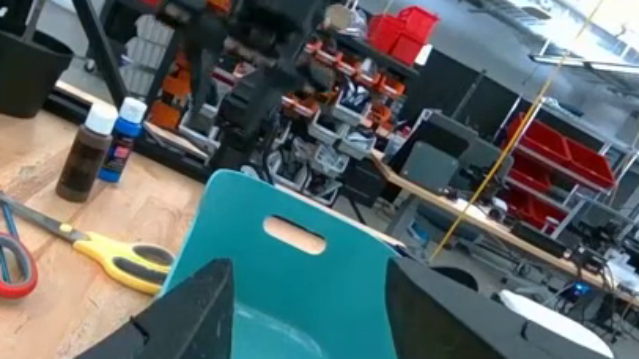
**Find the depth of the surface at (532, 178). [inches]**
186.5 in

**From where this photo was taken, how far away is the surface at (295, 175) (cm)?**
250.0 cm

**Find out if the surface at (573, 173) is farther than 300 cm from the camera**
Yes

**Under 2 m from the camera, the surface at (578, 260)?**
No

